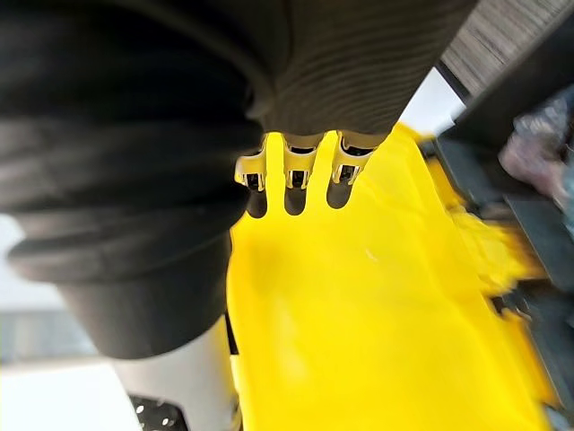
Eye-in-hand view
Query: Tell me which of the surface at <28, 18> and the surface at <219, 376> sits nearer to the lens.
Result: the surface at <28, 18>
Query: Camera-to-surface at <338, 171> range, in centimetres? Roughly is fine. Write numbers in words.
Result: fourteen centimetres
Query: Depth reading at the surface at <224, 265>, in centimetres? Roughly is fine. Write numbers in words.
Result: seven centimetres
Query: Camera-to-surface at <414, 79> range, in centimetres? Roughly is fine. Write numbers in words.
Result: seven centimetres
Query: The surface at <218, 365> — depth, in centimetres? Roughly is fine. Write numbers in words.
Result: seven centimetres
